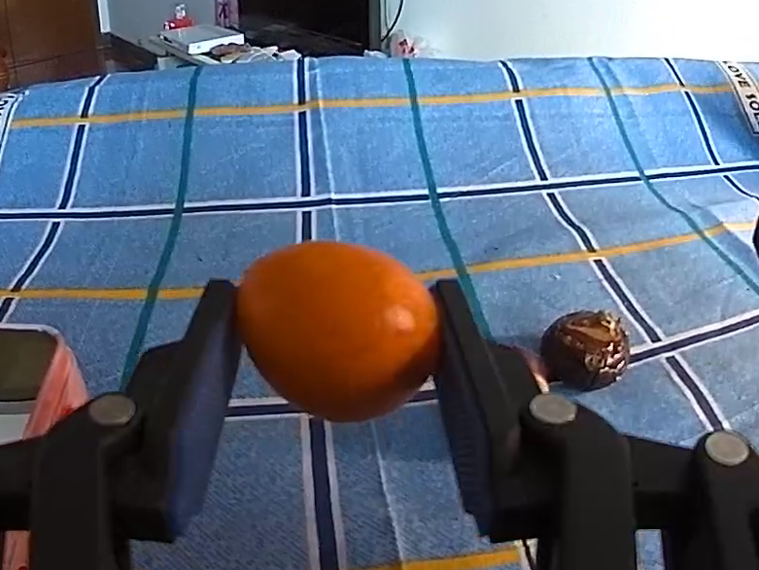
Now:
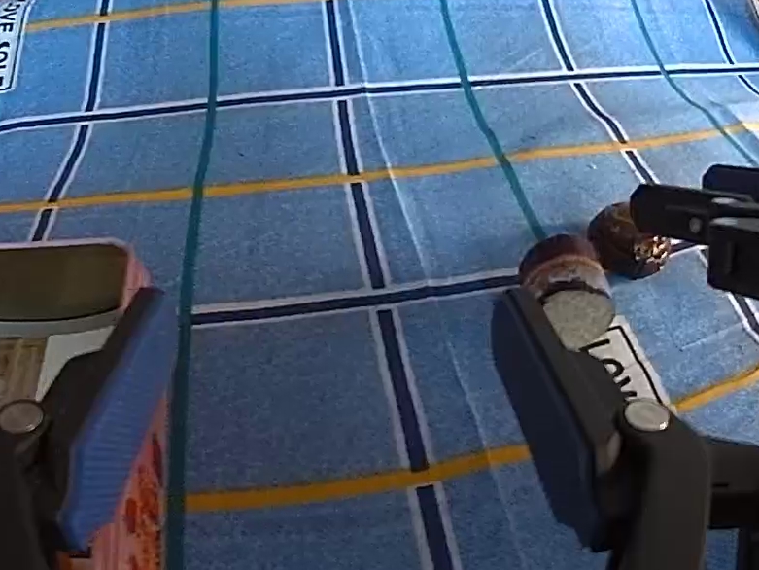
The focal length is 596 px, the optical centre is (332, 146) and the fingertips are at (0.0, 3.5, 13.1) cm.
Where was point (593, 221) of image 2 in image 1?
[546, 332]
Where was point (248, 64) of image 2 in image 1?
[217, 172]
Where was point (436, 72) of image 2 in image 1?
[404, 184]
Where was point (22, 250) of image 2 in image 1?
out of view
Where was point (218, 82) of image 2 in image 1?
[187, 188]
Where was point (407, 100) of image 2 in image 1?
[371, 212]
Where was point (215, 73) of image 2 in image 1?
[185, 179]
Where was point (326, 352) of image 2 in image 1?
[249, 455]
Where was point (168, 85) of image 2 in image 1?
[139, 188]
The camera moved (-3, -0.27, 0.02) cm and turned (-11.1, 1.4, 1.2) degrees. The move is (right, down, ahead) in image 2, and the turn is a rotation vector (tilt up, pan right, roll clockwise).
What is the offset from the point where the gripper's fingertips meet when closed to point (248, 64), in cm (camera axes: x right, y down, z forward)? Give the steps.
Match in image 1: (217, 172)
Lens distortion: small
Corrected for the turn = (217, 172) rotated by (11.1, -1.4, -1.2) degrees = (200, 58)
Disparity in x = 200 - 248 = -48 px
Pixels from centre = 200 - 332 = -132 px
Depth = (focal length · move right - pixels from centre · move ahead) / disparity = (596 · (-3) - (-132) · 0.02) / (-48) = (-1788 - (-2.64)) / (-48) = -1785.36 / (-48) = 37.2 cm
Right of the camera = (x - centre x) · depth / focal length = (248 - 332) · 37.2 / 596 = -5.2 cm
Down from the camera = (y - centre y) · depth / focal length = (64 - 146) · 37.2 / 596 = -5.1 cm
From the fingertips = (right, down, depth) - fingertips = (-5.2, -5.1, 37.2) - (0.0, 3.5, 13.1) = (-5.2, -8.6, 24.1) cm
Would closing now pinch that exact spot? no
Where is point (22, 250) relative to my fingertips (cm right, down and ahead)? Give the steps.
Match in image 1: out of view, so can't triangulate
Estimated depth ≈ 19.2 cm
Right of the camera ≈ -11.2 cm
Down from the camera ≈ 3.8 cm
From the fingertips = (right, down, depth) - fingertips = (-11.2, 3.8, 19.2) - (0.0, 3.5, 13.1) = (-11.2, 0.3, 6.1) cm
Would closing now pinch that exact spot? no
